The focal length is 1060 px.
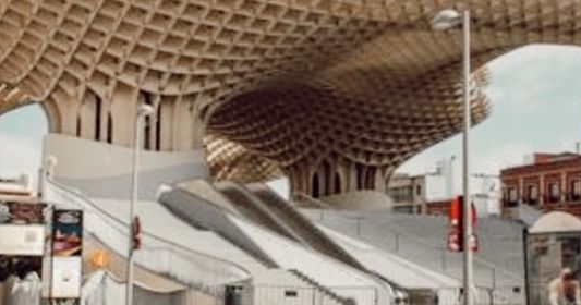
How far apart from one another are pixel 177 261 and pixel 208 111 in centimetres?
2716

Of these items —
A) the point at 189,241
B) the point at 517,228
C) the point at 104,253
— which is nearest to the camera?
the point at 104,253

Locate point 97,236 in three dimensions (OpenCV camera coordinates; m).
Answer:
(-7.45, 3.24, 41.50)

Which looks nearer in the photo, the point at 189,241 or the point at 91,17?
the point at 189,241

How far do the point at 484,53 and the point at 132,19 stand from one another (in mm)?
25063

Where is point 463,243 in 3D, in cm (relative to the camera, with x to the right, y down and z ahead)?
(298, 156, 1822)

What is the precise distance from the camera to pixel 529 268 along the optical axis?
823 inches

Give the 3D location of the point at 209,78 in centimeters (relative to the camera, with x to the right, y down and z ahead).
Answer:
(-492, -451, 6464)

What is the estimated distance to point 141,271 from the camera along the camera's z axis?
1569 inches

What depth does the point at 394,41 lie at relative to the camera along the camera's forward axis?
64693 millimetres

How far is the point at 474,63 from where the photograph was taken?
7437cm

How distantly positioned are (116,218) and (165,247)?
5530mm

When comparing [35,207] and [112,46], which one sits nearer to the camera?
[35,207]

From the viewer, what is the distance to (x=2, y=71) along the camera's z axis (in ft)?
209

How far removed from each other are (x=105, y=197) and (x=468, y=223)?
147ft

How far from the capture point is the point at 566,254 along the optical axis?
790 inches

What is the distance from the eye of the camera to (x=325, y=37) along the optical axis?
62.2 meters

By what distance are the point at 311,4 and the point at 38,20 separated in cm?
1482

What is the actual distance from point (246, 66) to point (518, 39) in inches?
653

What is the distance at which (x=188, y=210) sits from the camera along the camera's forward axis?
2265 inches

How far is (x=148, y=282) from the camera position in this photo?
129 ft

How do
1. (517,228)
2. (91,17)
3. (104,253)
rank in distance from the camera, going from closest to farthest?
(104,253)
(91,17)
(517,228)

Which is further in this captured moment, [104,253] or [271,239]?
[271,239]
